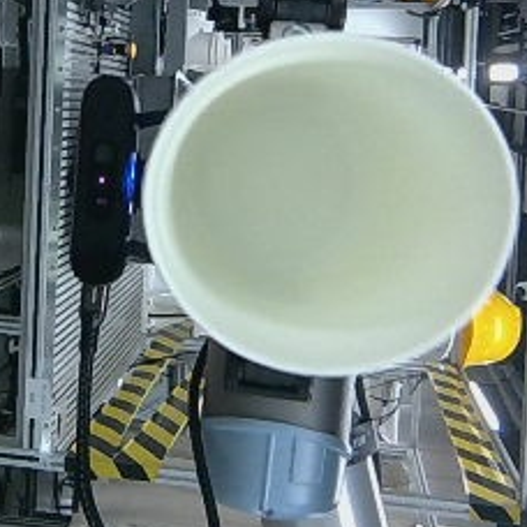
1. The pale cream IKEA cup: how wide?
4.4 inches.
